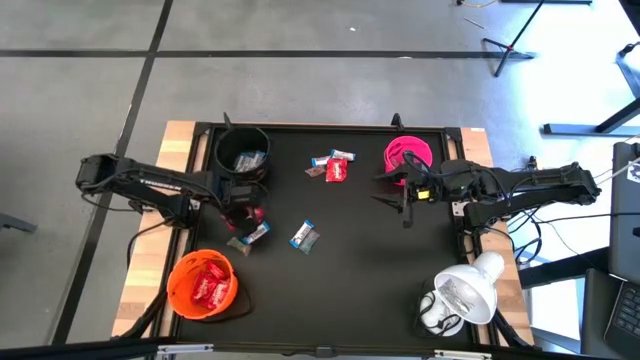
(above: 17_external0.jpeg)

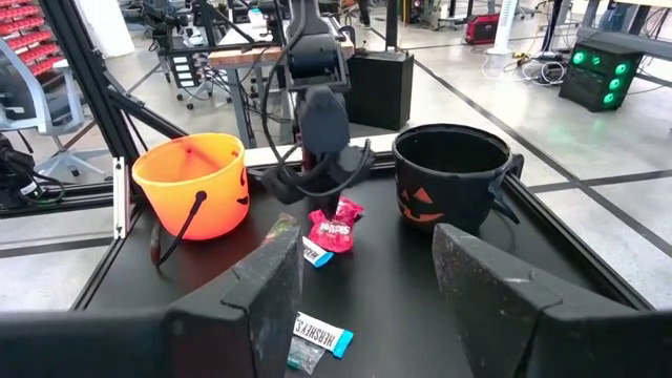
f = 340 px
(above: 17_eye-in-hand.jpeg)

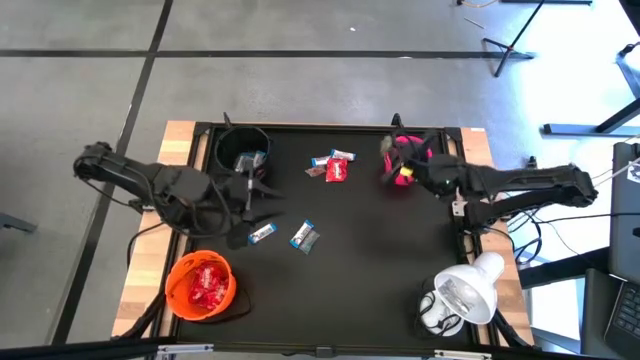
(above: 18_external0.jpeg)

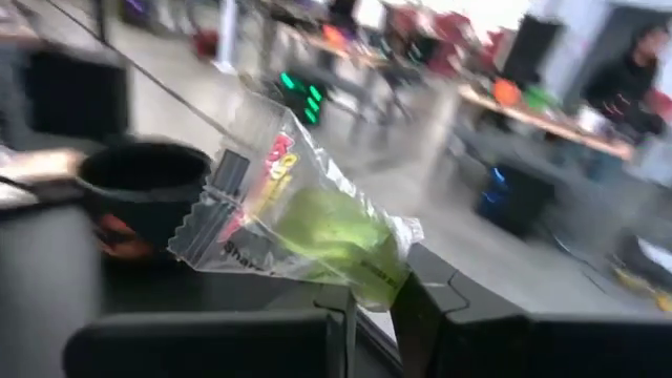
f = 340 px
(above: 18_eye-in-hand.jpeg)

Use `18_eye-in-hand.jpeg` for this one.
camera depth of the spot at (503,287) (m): 1.99
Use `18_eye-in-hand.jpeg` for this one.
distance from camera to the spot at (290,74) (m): 3.56
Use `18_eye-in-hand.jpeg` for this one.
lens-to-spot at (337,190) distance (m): 0.09
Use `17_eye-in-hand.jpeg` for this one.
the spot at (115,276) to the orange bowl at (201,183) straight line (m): 0.21
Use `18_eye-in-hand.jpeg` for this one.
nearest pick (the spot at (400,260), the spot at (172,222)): spot at (400,260)
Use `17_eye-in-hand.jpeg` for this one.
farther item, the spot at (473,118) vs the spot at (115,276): spot at (473,118)
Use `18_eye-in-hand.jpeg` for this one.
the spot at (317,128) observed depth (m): 3.63
